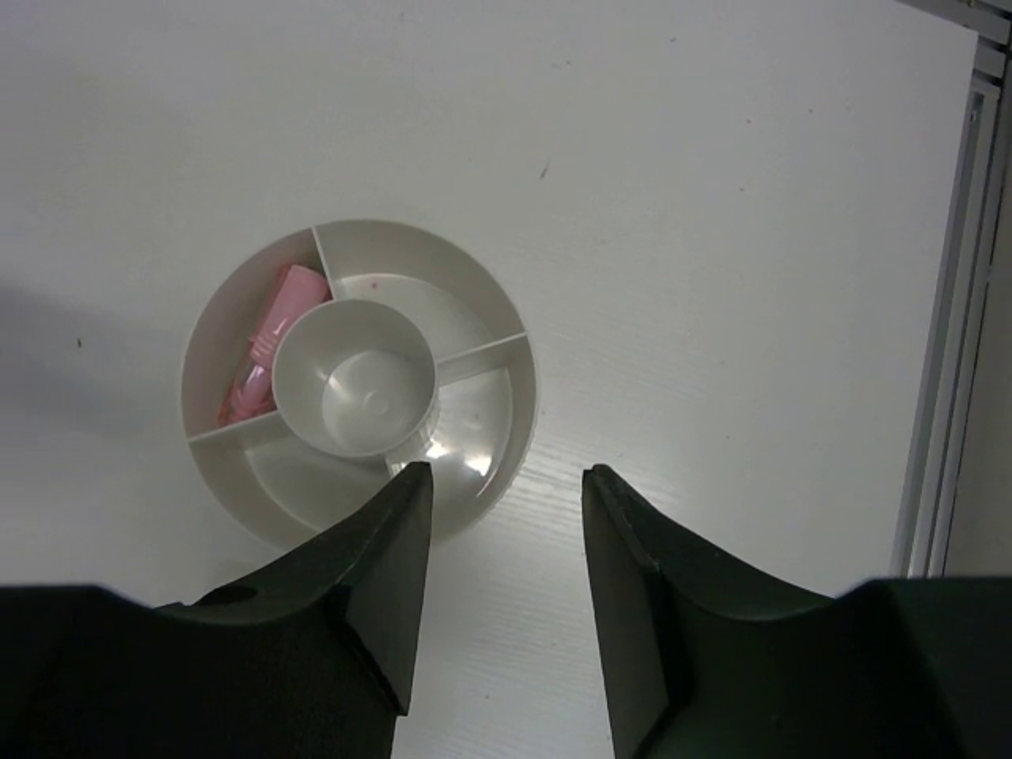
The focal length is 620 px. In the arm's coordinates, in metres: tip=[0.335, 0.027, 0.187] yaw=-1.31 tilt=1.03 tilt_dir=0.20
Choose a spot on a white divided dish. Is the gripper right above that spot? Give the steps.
White divided dish: pixel (408, 367)
Where the gripper would land: (471, 488)
Offset right in the picture ~ -0.029 m
Offset up in the picture ~ 0.046 m
Picture right, in the arm's axes = (cos(yaw), sin(yaw)) = (cos(-1.31), sin(-1.31)) = (0.258, -0.966)
Picture up, in the arm's axes = (-sin(yaw), cos(yaw)) = (0.966, 0.258)
Move = offset right * picture right + offset up * picture up = -0.029 * (0.258, -0.966) + 0.046 * (0.966, 0.258) = (0.037, 0.040) m
Target = tip + move = (0.335, 0.027) + (0.037, 0.040) = (0.372, 0.067) m
Distance to move = sqrt(0.037**2 + 0.040**2) = 0.054 m
Lined up (within 0.02 m)? 0.054 >= 0.02, so no
